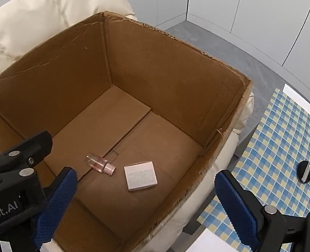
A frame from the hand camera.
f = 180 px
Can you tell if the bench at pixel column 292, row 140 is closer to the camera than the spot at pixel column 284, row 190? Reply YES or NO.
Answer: NO
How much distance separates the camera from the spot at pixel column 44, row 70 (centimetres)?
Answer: roughly 27.1 cm
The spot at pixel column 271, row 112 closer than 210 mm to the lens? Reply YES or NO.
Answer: NO
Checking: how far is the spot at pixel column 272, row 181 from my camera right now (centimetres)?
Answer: roughly 31.0 cm
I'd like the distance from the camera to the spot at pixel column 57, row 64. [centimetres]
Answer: roughly 28.6 cm
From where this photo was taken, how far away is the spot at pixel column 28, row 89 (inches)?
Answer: roughly 10.3 in
